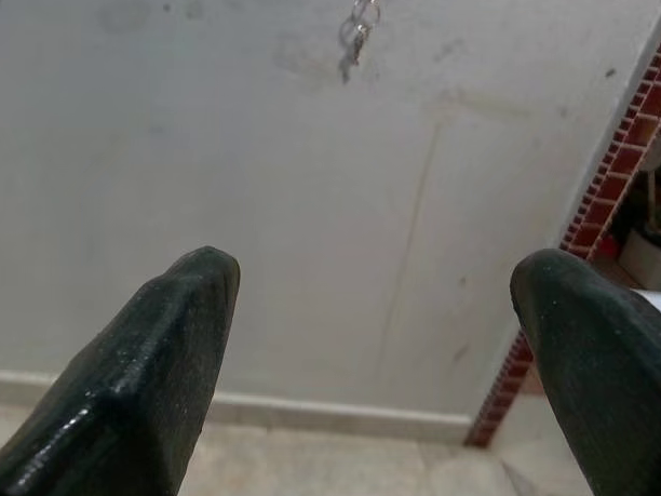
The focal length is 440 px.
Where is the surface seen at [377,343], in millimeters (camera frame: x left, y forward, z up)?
(-100, 947, -204)

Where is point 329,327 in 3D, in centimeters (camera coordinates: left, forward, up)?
(0.2, 92.4, -16.7)

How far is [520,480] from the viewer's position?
104.3 centimetres

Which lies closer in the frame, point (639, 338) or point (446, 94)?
point (639, 338)

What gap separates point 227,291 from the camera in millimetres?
98

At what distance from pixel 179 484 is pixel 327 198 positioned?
2.419 feet

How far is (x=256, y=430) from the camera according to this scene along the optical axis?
1031mm

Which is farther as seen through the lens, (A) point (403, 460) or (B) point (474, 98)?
(A) point (403, 460)

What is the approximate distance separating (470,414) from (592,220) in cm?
54.3

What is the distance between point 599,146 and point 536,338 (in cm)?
82.7

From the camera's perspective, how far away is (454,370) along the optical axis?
994 mm

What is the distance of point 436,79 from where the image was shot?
0.71 meters

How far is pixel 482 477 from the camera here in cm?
103.3

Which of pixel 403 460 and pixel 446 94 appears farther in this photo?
pixel 403 460

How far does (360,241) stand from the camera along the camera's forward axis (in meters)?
0.84

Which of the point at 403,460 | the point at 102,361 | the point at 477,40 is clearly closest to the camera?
the point at 102,361

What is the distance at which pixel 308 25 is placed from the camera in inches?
26.11

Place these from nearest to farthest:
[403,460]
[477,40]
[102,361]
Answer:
[102,361] < [477,40] < [403,460]

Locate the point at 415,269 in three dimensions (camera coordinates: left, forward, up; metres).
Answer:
(-0.167, 0.871, -0.043)

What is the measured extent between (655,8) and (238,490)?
1137 mm

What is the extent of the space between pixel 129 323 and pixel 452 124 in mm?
754

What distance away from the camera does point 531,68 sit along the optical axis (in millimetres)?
707

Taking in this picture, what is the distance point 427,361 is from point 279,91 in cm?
64.7
